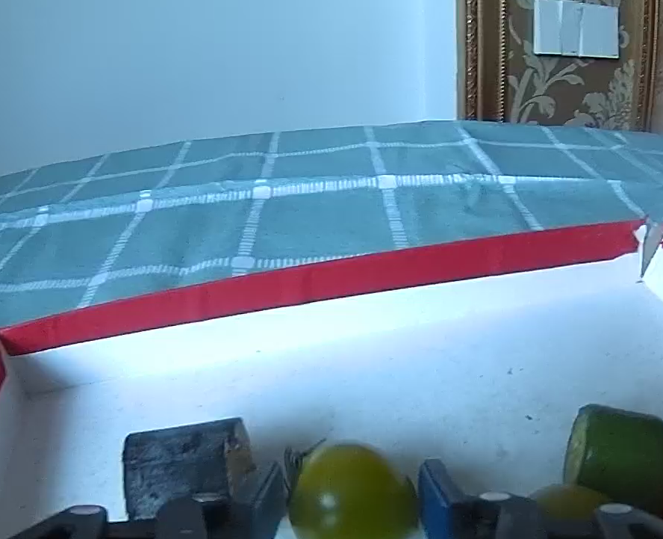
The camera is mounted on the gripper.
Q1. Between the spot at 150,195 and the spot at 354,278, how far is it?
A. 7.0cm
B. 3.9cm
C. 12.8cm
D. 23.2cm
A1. D. 23.2cm

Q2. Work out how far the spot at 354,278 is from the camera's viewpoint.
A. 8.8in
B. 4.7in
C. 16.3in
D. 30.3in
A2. A. 8.8in

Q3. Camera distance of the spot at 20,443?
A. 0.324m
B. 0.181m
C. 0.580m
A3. B. 0.181m

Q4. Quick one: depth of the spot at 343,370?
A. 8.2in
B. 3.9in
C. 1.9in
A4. A. 8.2in

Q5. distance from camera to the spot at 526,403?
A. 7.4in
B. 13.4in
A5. A. 7.4in

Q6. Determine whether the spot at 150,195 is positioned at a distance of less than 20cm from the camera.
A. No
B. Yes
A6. A. No

